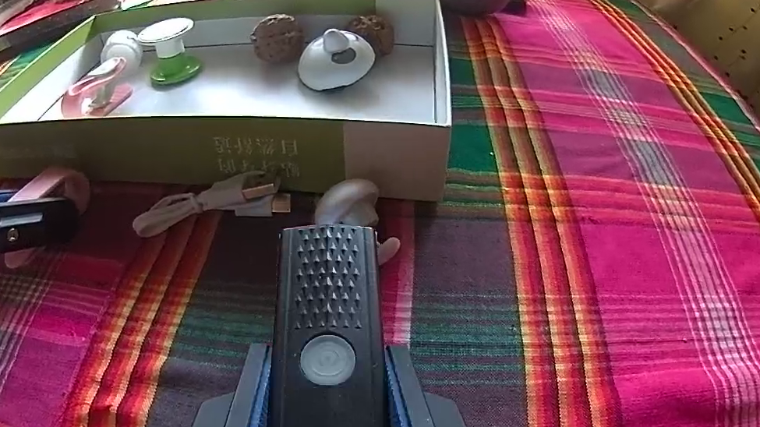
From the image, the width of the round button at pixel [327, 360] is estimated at 1.3cm.
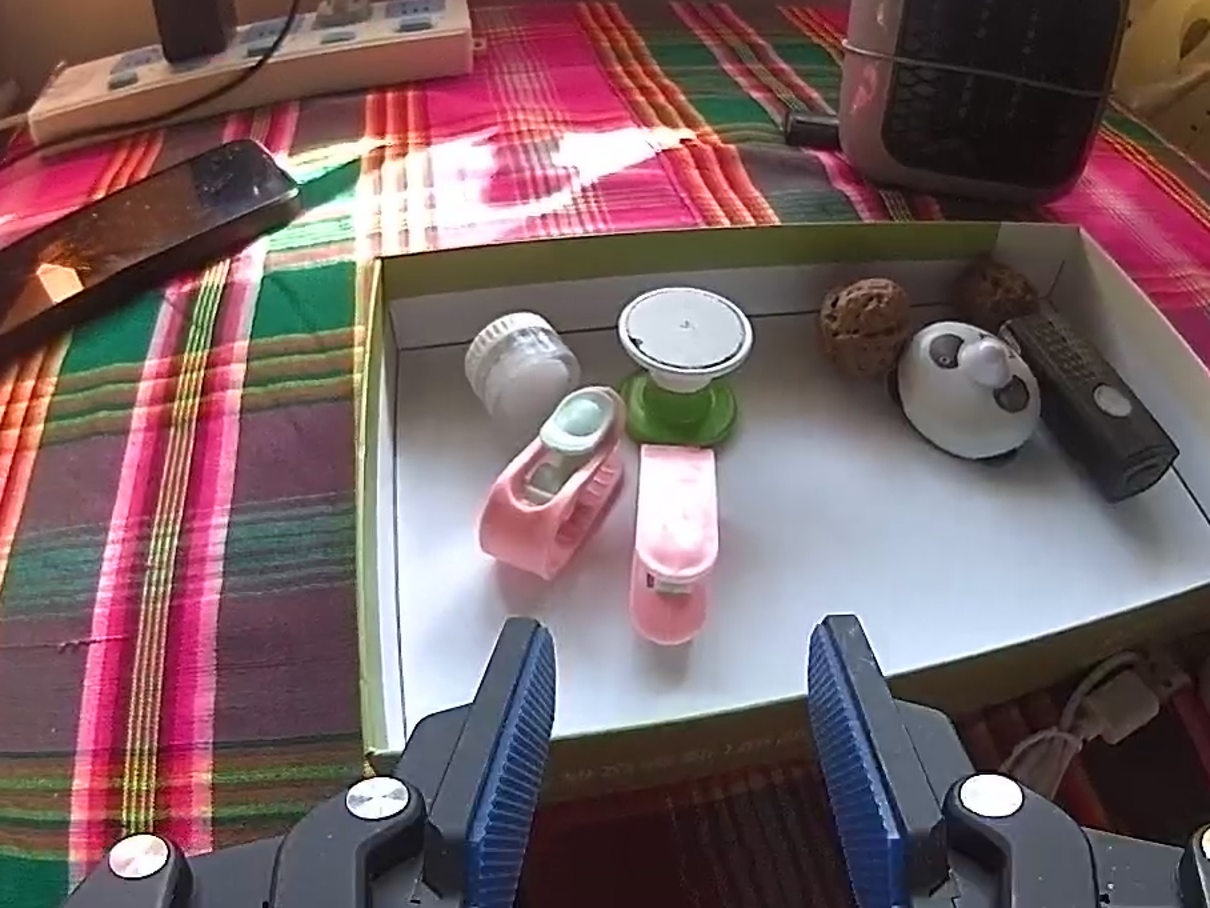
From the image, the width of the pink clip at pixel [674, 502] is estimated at 1.7cm.
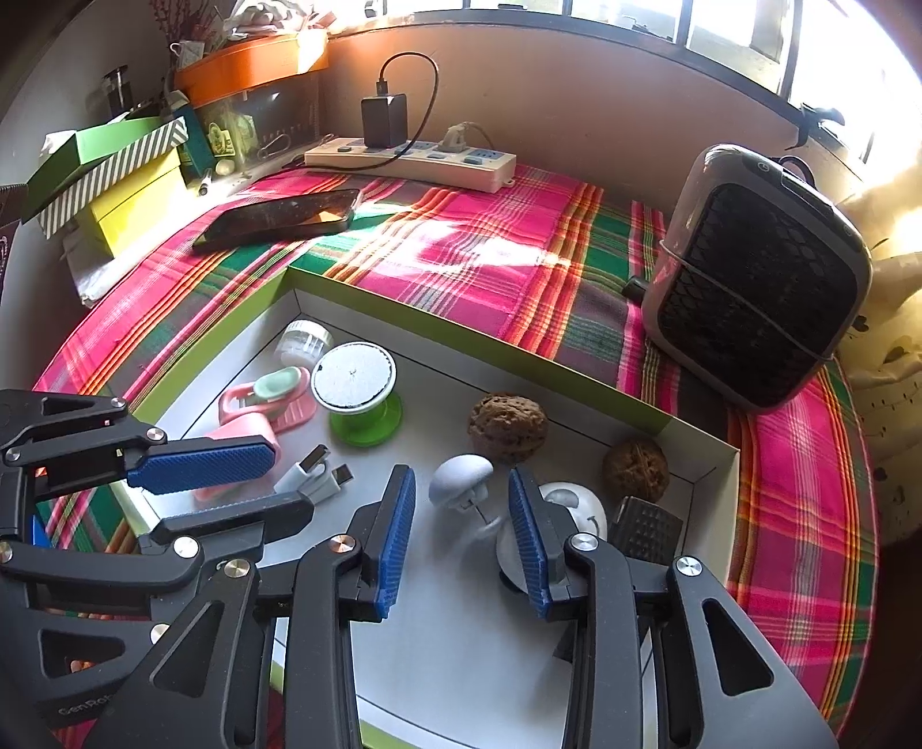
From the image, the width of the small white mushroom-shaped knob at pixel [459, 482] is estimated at 1.9cm.
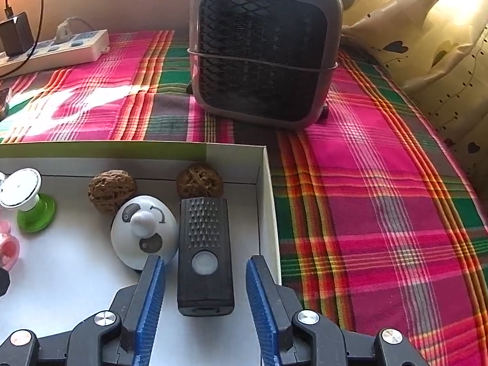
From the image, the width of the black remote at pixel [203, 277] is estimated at 2.6cm.
